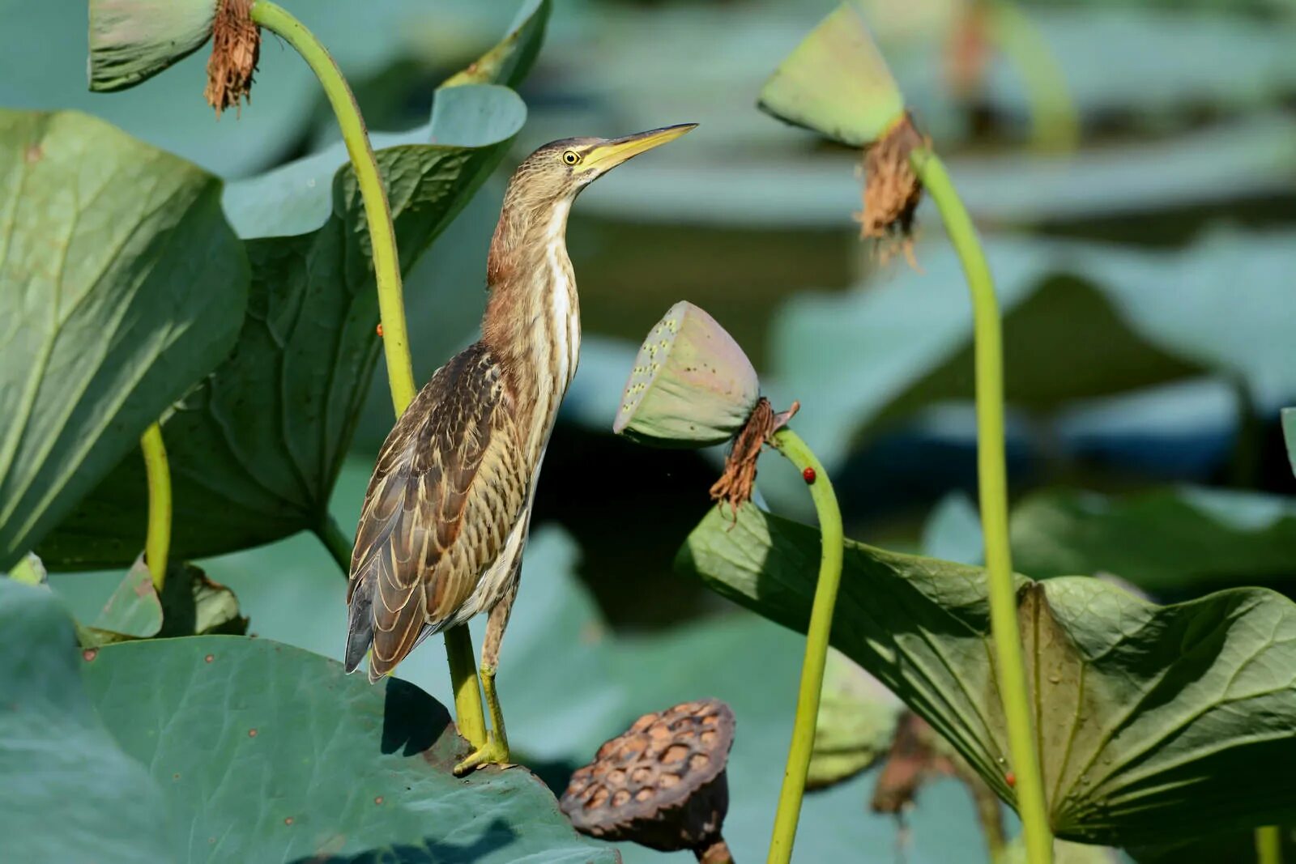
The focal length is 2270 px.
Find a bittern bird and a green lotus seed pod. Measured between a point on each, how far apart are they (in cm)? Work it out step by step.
Bittern bird: pixel (481, 440), depth ≈ 116.2 cm
Green lotus seed pod: pixel (687, 384), depth ≈ 108.2 cm
Gap across the image ≈ 10.8 cm
Depth gap = 116.2 - 108.2 = 8.0 cm
Distance = √(gap across the image² + depth gap²) = √(10.8² + 8.0²) = 13.4 cm
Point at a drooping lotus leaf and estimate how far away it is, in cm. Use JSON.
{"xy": [298, 339], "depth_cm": 133.5}
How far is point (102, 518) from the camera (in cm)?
141.9
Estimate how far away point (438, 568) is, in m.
1.145
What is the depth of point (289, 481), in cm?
136.8
